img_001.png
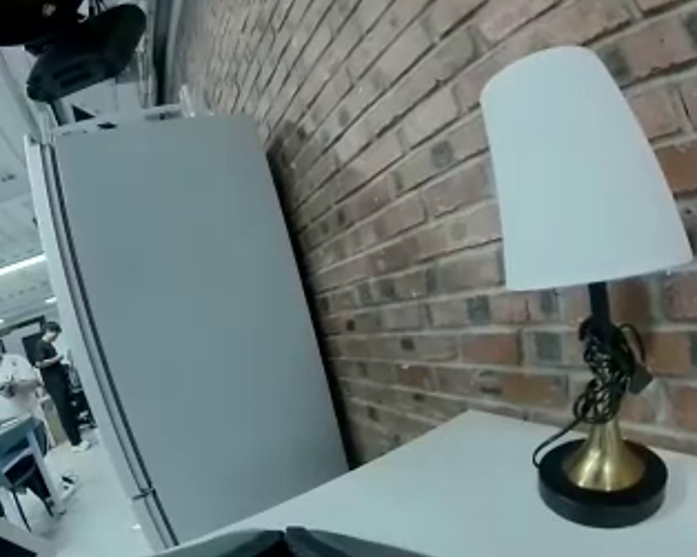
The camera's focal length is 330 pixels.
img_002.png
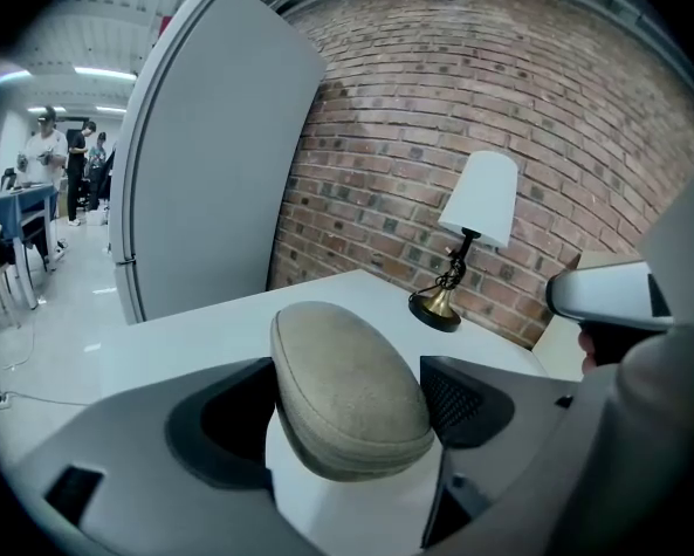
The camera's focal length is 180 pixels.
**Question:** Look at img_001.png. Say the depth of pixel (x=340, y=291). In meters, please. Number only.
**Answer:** 0.826

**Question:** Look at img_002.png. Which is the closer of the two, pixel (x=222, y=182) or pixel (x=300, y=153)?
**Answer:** pixel (x=222, y=182)

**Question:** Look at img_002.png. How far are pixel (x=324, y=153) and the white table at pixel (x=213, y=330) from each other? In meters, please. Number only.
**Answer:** 0.677

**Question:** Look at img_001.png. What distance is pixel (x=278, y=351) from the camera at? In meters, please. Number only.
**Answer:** 0.768

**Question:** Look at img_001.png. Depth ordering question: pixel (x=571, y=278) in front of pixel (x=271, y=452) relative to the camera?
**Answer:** Yes.

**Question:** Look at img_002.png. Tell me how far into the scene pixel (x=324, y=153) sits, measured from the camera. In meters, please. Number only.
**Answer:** 0.588

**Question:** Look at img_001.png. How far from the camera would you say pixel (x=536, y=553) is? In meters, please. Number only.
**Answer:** 0.214

